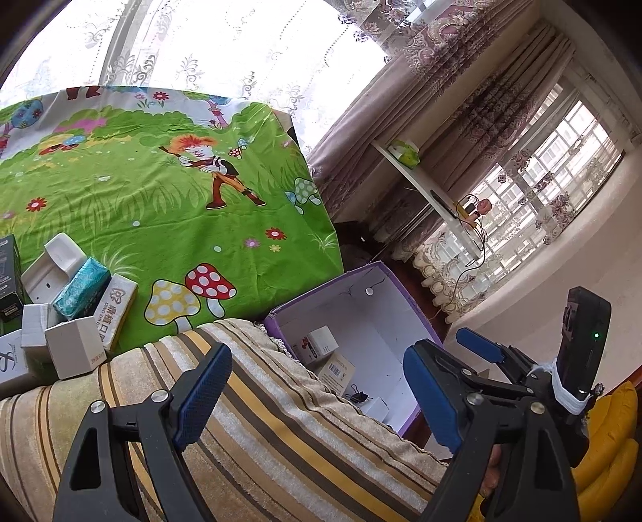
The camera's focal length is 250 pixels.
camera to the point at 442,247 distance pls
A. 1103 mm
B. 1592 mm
B
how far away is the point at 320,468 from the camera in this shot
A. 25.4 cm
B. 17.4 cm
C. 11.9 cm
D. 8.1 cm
C
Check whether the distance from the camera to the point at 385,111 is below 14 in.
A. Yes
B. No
B
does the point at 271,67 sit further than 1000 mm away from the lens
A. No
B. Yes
A
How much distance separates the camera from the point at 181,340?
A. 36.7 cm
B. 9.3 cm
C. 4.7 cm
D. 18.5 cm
D
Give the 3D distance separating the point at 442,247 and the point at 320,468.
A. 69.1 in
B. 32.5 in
A
